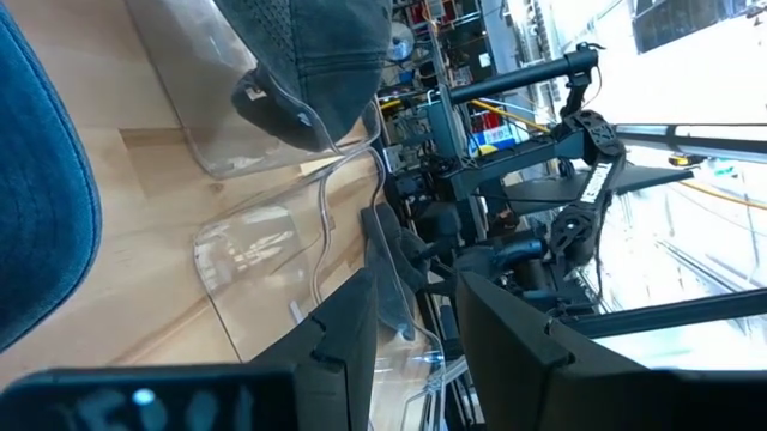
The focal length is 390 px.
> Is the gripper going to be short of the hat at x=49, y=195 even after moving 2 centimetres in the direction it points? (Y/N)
Y
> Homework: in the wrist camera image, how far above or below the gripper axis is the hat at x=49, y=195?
1.6 centimetres up
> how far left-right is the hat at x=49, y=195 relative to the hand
13.4 centimetres left
